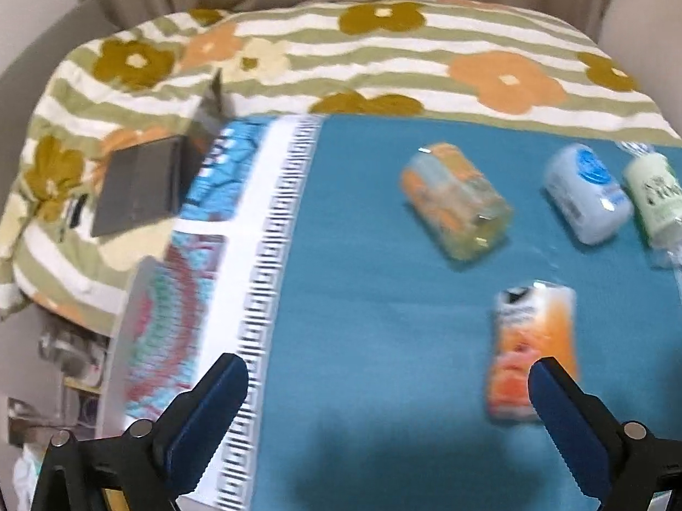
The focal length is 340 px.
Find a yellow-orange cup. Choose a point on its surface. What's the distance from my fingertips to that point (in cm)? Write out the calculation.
Where the fingertips would meet: pixel (389, 350), depth ≈ 13.1 cm
Yellow-orange cup: pixel (454, 199), depth ≈ 23.8 cm
Ahead = object depth − fingertip depth = 23.8 − 13.1 = 10.7 cm
Right of the fingertips ≈ 4.7 cm
Down from the fingertips ≈ -8.0 cm
Straight-line distance = √(ahead² + right² + down²) = √(10.7² + 4.7² + (-8.0)²) = 14.2 cm
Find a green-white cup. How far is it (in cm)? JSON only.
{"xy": [660, 199], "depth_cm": 24.5}
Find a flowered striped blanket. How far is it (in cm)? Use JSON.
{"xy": [446, 52], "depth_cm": 74.0}
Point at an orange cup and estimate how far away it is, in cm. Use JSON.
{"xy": [531, 342], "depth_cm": 19.0}
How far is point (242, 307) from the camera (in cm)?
25.8
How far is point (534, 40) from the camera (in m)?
0.798
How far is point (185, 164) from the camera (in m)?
0.623
